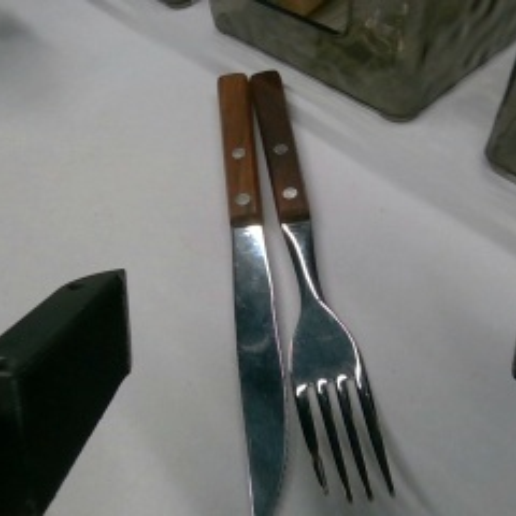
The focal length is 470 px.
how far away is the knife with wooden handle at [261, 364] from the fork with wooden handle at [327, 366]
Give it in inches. 0.9 in
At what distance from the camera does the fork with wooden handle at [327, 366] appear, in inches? 6.0 in
